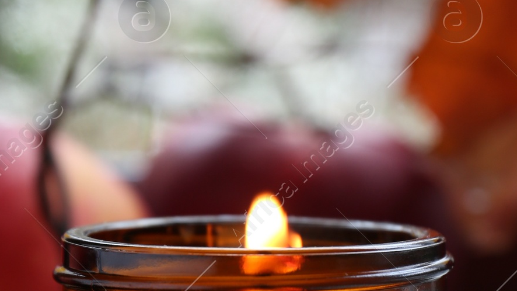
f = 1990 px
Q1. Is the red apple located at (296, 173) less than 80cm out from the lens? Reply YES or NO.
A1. YES

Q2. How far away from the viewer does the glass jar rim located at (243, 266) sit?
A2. I'd estimate 31.4cm.

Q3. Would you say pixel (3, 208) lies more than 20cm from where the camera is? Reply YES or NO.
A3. YES

